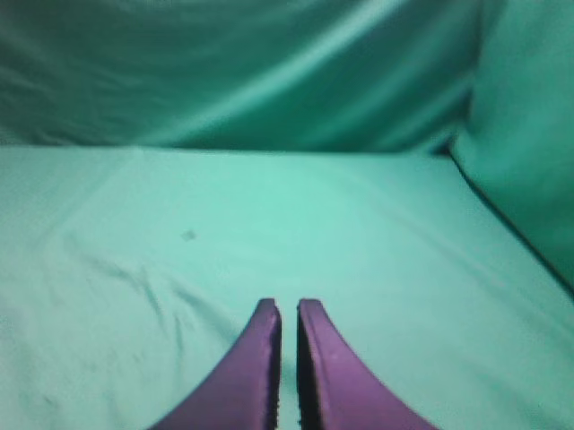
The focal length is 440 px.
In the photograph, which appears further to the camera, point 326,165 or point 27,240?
point 326,165

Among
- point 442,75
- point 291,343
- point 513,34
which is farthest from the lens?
point 442,75

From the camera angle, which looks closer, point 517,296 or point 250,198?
point 517,296

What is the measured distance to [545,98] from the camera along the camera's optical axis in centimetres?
40.6

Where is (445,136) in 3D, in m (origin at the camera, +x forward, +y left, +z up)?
(0.622, -0.220, 0.088)

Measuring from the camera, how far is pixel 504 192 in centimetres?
46.3

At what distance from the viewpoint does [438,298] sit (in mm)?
372

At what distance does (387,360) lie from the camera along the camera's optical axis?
1.053 ft

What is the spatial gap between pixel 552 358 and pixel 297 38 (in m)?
0.450

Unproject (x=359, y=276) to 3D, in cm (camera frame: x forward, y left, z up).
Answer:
(40.4, -6.4, -7.1)

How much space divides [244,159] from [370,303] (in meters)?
0.336

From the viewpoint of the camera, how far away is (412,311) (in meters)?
0.362

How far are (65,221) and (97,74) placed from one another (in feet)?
0.803

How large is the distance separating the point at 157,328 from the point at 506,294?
0.291 metres

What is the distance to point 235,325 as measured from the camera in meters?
0.362

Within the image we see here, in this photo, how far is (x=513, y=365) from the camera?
0.310 meters

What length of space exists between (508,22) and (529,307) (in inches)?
12.14

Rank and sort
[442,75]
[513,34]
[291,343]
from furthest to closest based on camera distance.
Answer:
1. [442,75]
2. [513,34]
3. [291,343]

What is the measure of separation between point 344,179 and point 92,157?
392 mm

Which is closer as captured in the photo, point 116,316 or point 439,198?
point 116,316

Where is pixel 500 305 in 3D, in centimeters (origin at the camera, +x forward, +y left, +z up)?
(36.0, -17.1, -8.7)

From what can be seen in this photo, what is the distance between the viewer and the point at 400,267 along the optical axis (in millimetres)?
410

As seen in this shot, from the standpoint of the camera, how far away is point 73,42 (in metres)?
0.622
